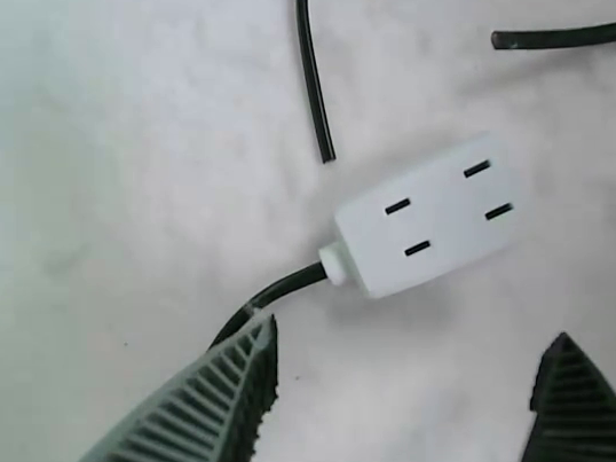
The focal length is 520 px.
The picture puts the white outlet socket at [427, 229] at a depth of 129 mm.
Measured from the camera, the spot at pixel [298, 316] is 152 mm away.
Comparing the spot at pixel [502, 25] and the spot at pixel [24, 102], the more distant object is the spot at pixel [24, 102].
